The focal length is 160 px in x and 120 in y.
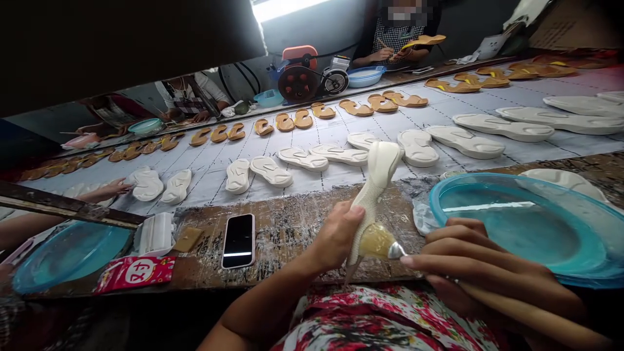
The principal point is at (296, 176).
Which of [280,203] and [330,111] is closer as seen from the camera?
[280,203]

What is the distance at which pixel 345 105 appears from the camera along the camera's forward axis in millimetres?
881

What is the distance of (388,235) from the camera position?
15.5 cm

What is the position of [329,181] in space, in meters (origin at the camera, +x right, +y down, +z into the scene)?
(0.108, 0.024, 0.511)

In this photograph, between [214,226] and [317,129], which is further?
[317,129]

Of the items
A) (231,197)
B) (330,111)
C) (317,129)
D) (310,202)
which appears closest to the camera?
(310,202)

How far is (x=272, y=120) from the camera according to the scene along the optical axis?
949mm

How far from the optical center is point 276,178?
526mm

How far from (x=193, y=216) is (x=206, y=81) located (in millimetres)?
1278

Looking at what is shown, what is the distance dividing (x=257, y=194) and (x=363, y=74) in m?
1.11

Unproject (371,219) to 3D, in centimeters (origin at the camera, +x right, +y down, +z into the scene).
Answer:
(8.3, 6.4, 17.3)

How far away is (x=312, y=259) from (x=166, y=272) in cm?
41.0

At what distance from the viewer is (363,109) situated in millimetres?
797

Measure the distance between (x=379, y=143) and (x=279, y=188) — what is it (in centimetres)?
38.9

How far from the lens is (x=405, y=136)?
1.870 feet

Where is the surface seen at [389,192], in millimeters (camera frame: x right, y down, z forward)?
(239, 58, 399)

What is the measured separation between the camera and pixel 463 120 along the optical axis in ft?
1.85

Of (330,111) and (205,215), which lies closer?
(205,215)

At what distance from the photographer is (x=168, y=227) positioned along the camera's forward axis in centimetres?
46.1

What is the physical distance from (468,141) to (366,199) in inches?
22.08

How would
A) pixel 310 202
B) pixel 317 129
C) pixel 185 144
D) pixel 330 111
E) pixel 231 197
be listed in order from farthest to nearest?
pixel 185 144 → pixel 330 111 → pixel 317 129 → pixel 231 197 → pixel 310 202

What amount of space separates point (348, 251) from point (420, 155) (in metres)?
0.48

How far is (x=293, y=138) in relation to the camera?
751mm
